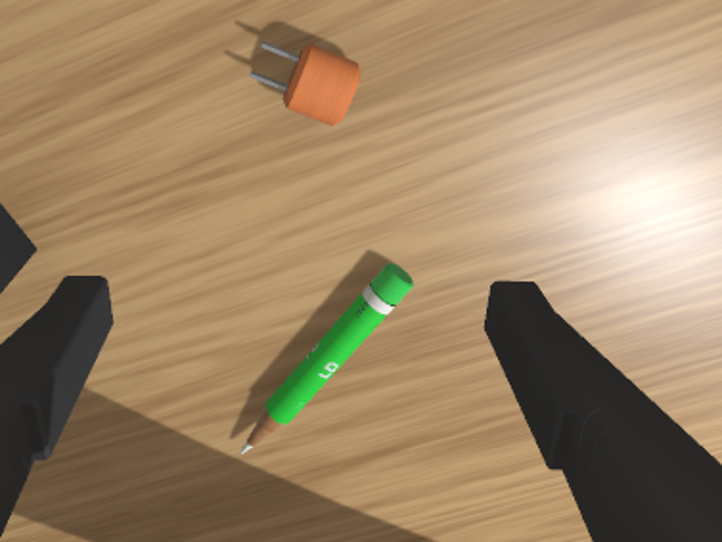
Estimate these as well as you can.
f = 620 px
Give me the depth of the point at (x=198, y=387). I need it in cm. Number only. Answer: 32.9
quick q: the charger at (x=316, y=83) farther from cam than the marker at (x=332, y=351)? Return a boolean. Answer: False
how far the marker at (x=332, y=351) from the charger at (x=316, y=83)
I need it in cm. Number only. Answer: 13.3
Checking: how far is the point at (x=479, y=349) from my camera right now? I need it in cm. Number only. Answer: 33.2
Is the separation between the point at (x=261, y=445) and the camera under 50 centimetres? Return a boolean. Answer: True
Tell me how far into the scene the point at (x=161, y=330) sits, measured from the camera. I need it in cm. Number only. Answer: 30.9
